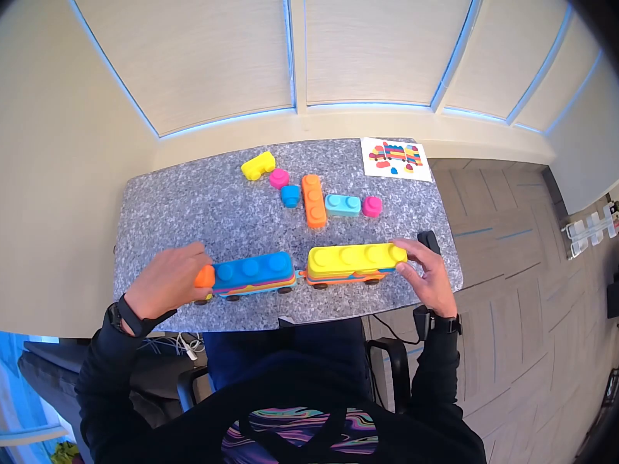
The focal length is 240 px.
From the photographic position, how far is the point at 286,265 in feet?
1.28

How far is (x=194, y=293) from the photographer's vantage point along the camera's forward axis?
1.092 ft

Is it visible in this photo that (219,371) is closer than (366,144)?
Yes

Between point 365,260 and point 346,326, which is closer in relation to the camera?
point 365,260

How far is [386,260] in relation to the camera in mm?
401

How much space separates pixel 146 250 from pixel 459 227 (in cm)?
175.0

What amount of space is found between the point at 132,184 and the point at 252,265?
1.951 ft

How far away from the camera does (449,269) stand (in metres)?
0.56

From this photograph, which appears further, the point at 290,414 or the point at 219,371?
the point at 219,371

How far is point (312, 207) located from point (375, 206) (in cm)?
15.8

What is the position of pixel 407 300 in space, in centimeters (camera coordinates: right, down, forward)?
(24.3, 16.6, 53.5)

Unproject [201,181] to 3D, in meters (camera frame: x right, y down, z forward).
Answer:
(-0.307, -0.149, 0.627)

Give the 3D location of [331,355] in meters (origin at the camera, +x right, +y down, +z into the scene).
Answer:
(0.062, 0.314, 0.548)

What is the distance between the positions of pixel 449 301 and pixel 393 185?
0.37 m

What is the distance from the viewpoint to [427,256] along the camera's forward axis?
37.2 cm

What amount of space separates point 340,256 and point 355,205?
209 millimetres

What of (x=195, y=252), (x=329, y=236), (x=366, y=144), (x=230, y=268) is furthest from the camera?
(x=366, y=144)

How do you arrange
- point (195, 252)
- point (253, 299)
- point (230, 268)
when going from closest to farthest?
point (195, 252) → point (230, 268) → point (253, 299)

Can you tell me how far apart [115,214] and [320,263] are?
895mm

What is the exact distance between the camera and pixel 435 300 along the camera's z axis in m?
0.37

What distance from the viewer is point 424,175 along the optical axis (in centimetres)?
64.8

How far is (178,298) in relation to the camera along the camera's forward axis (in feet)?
0.95

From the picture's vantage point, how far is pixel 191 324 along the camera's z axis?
500 mm
